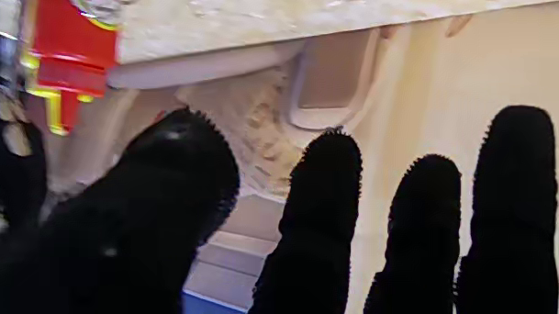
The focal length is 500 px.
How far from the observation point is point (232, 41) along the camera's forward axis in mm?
656

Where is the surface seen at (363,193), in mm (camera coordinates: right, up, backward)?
(82, -35, -472)

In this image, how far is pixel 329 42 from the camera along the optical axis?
1.828ft

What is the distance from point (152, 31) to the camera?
26.59 inches

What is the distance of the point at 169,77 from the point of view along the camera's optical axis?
2.542ft

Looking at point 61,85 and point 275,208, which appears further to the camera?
point 275,208

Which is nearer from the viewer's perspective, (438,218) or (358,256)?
(438,218)

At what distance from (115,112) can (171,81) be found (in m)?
0.147

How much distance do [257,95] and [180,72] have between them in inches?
6.79

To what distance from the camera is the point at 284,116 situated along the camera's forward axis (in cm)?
59.6

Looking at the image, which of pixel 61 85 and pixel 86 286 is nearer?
pixel 86 286

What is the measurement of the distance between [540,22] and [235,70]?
39.1 centimetres

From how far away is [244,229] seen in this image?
586mm

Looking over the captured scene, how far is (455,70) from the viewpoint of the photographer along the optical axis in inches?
17.33

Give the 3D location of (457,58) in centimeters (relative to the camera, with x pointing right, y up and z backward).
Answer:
(16.3, 9.0, -44.2)

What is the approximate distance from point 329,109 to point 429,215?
0.413 meters

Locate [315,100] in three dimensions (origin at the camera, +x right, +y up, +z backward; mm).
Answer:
(41, 61, -549)

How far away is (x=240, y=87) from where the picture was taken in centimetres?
66.5

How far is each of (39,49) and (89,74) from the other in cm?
2.8

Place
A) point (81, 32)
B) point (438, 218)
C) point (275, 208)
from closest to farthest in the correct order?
1. point (438, 218)
2. point (81, 32)
3. point (275, 208)

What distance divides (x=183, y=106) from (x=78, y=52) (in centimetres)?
41.9

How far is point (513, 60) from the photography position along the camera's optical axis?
40.6 cm

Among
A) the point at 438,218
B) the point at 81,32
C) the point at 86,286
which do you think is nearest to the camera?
the point at 86,286
